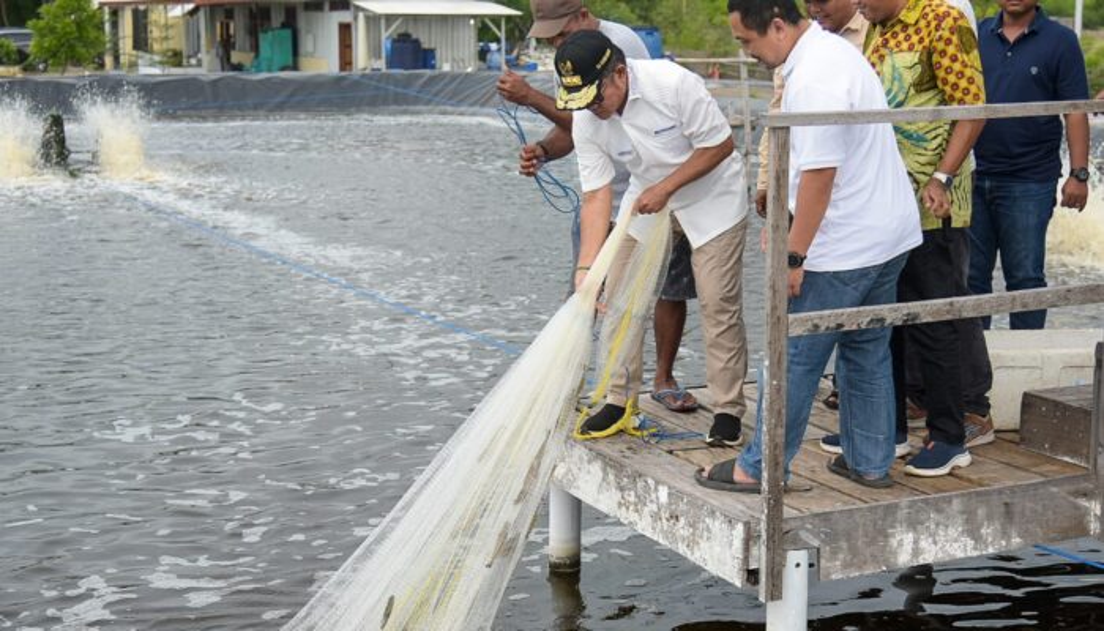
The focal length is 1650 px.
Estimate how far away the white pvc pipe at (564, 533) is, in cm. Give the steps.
Endpoints: (564, 490), (563, 572)
Physical size ≈ 34.0 cm
Apparent size = √((564 − 563)² + (572 − 490)²) = 82 px
Depth = focal length × physical size ÷ apparent size = 1650 × 34.0 ÷ 82 = 684.1 cm
